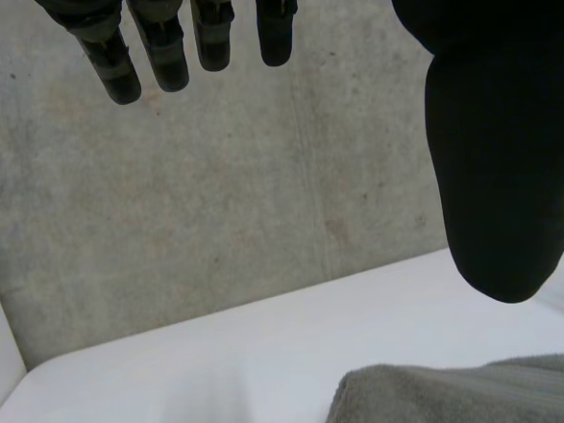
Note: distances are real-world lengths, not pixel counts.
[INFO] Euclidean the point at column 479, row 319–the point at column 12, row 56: 80 centimetres
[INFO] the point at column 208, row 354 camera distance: 59 centimetres
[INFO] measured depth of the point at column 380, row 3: 68 centimetres
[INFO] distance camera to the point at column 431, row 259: 76 centimetres
